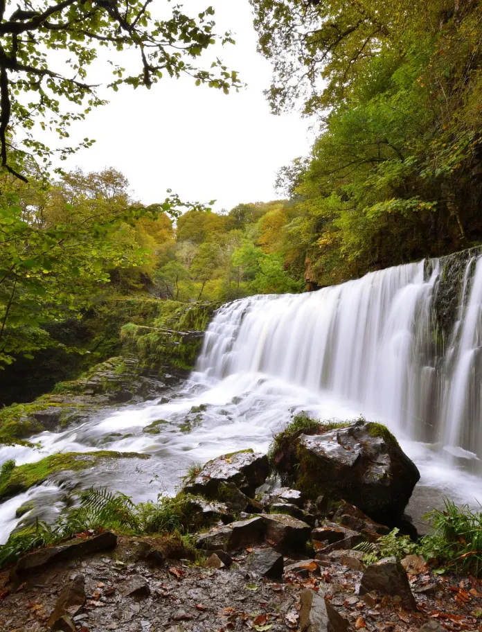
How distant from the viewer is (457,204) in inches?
357

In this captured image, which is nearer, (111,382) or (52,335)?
(111,382)

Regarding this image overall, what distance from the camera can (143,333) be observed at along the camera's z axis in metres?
16.6

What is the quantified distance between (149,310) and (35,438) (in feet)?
41.7

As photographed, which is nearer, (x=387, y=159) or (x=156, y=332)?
(x=387, y=159)

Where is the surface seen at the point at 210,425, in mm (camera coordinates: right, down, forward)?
(-869, 3076, 8938)

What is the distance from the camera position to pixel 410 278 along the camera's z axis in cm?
827

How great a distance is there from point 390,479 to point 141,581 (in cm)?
322

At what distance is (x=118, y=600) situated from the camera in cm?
202

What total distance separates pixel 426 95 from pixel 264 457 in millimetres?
9684

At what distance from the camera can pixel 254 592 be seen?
7.69 feet

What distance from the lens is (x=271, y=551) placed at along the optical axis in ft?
9.19

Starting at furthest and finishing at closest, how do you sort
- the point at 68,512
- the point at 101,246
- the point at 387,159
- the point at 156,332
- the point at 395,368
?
the point at 156,332, the point at 387,159, the point at 395,368, the point at 68,512, the point at 101,246

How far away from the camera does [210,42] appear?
8.16 ft

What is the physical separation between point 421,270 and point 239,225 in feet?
116

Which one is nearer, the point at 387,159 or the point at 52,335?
the point at 387,159

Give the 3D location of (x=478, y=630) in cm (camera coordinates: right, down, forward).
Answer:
(149, 197, 199)

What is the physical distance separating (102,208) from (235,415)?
9.82 m

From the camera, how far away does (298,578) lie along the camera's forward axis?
261cm

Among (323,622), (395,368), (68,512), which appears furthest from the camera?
(395,368)

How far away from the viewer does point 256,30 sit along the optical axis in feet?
21.9

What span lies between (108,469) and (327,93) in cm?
979

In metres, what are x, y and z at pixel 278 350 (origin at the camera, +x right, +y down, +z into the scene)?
(1.50, 1.39, 12.86)
